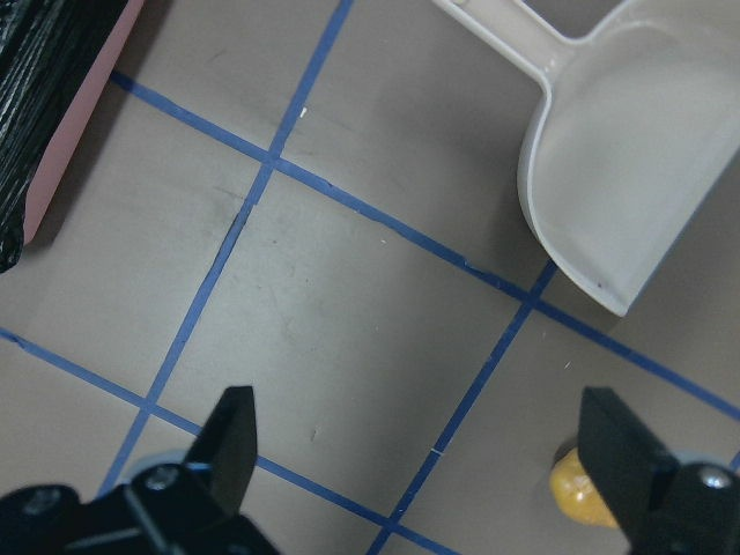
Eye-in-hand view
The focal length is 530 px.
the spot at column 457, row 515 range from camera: 462 millimetres
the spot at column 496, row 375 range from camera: 449 millimetres
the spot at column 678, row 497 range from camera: 97 millimetres
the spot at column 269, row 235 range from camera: 429 millimetres
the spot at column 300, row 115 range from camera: 417 millimetres
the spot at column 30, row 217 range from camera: 406 millimetres
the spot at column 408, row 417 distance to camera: 450 millimetres
